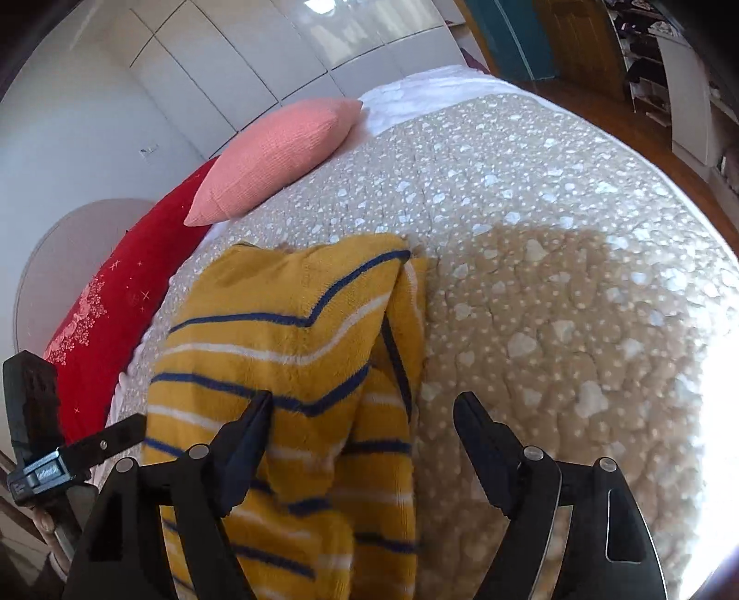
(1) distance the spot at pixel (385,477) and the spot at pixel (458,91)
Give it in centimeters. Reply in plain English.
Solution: About 67.1 centimetres.
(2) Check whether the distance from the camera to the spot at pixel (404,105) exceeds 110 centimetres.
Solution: No
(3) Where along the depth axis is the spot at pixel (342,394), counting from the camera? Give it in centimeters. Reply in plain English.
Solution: 11.9 centimetres or so.
